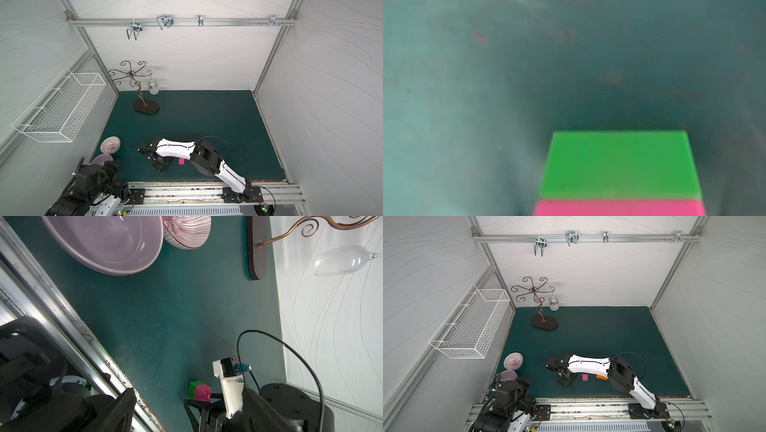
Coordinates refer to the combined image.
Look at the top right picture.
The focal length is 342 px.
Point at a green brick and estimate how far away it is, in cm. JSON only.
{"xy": [618, 166], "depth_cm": 7.3}
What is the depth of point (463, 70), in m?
0.077
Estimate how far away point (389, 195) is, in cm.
9.3
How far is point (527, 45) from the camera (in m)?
0.074
